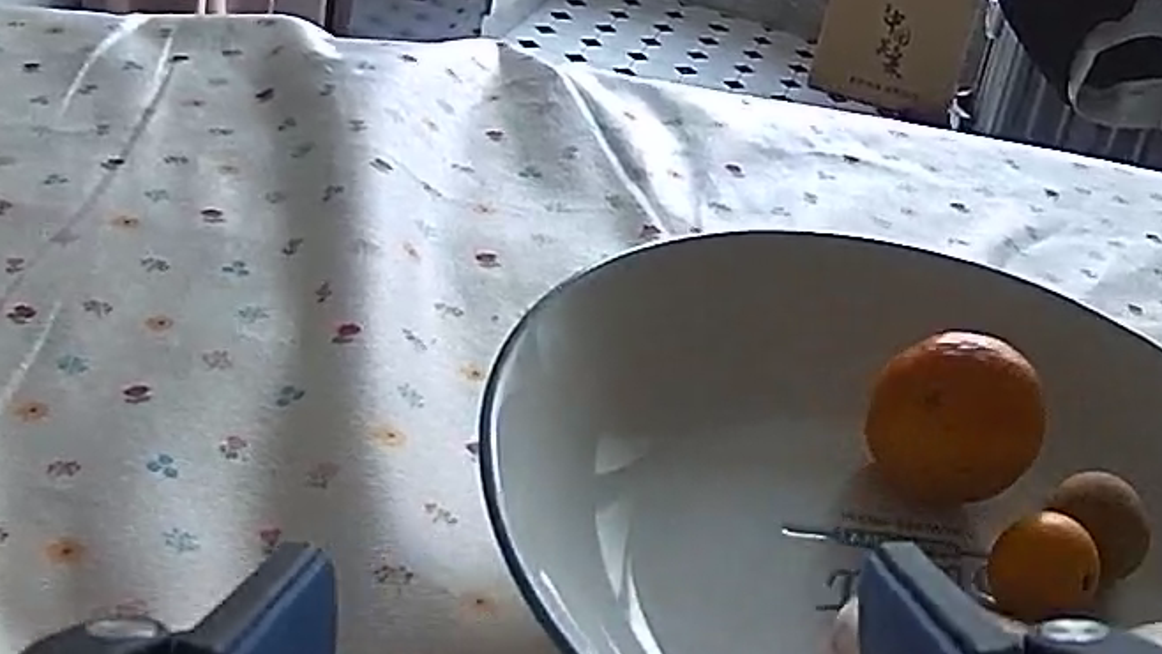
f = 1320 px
If this photo were flipped left-to-right, on which side would the brown fruit at (1094, 501) appear, left or right?
left
In a left-right mirrored copy of this photo, which side shows the orange at (956, 421), right or left?
left
